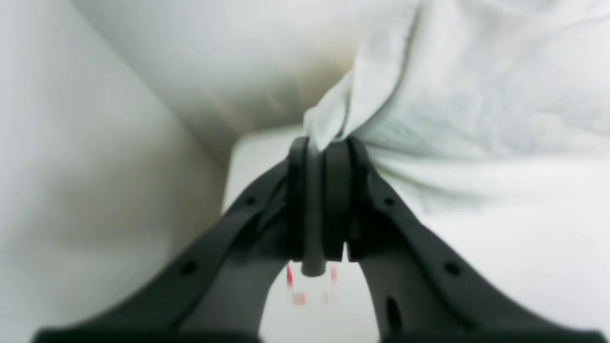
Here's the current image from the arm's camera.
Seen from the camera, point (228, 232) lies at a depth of 8 centimeters.
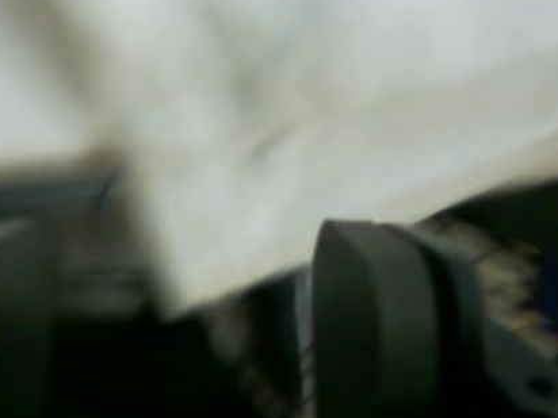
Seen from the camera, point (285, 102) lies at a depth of 19 centimeters.
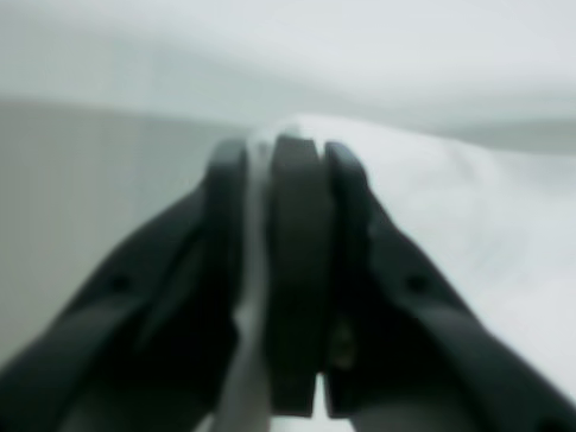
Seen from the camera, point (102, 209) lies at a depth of 16 centimeters.
